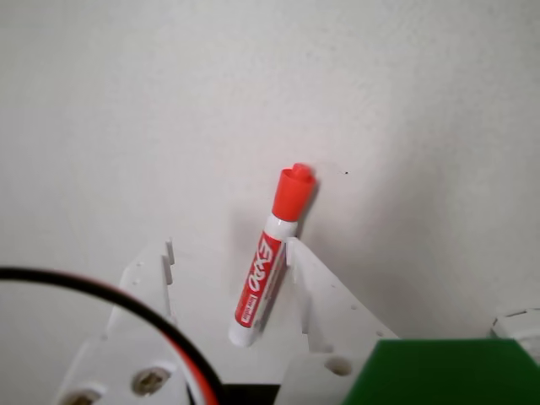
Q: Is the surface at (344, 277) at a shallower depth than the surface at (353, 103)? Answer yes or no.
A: No.
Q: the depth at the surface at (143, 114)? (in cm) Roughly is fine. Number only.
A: 15
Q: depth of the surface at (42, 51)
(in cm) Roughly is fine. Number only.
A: 14
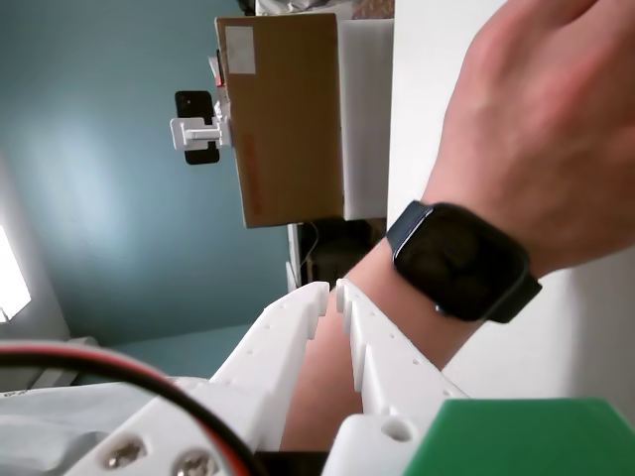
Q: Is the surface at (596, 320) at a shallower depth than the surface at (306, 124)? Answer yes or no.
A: Yes.
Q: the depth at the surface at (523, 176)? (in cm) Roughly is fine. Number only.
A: 13
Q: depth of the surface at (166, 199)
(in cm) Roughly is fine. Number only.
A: 348
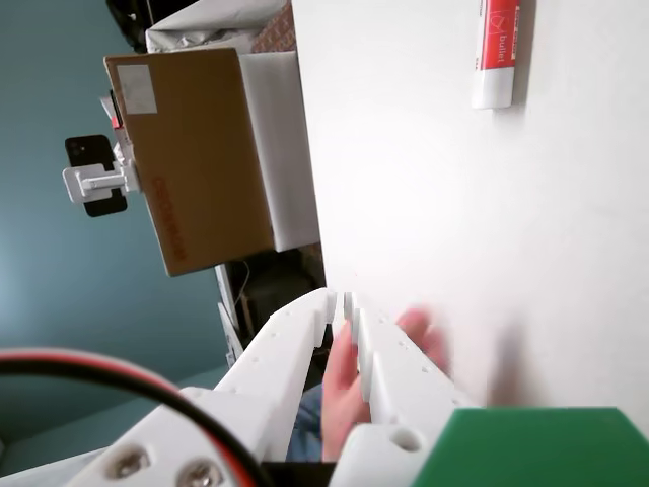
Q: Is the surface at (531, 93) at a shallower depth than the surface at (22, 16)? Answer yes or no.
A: Yes.
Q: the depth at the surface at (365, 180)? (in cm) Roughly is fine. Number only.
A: 34
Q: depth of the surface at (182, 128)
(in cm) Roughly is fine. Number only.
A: 87
